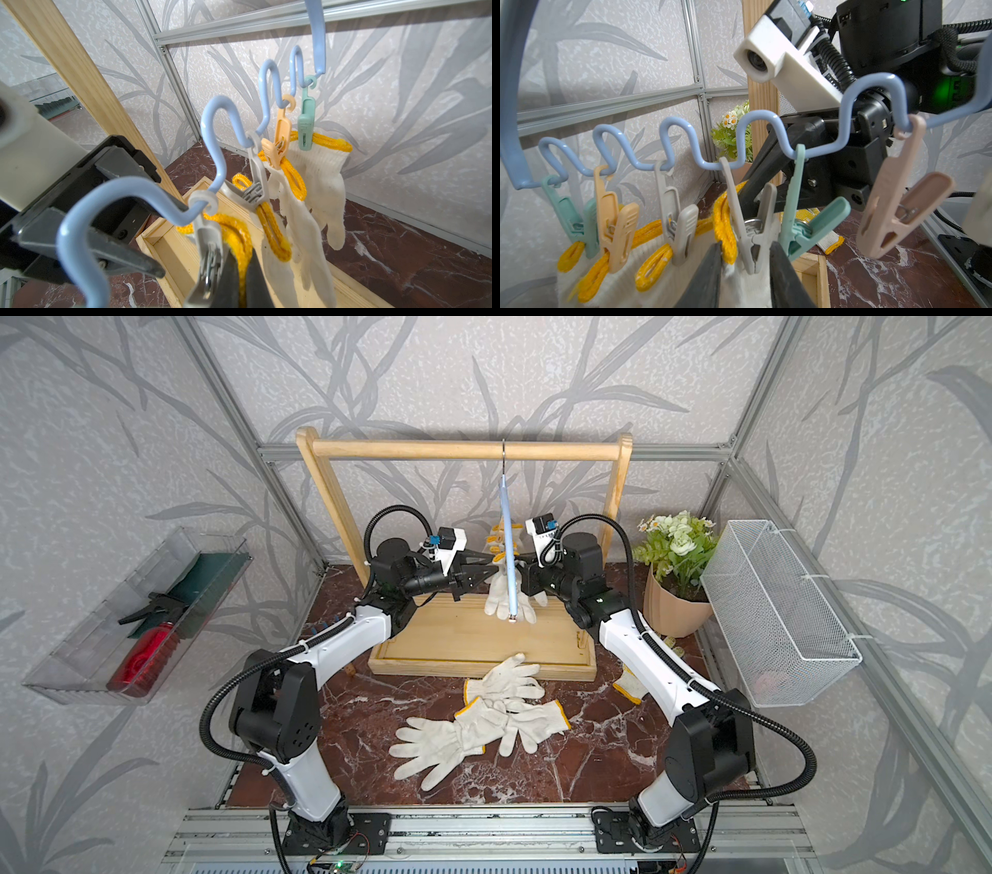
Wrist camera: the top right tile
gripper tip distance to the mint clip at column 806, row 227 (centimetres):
4.4
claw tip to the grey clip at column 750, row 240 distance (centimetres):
1.5
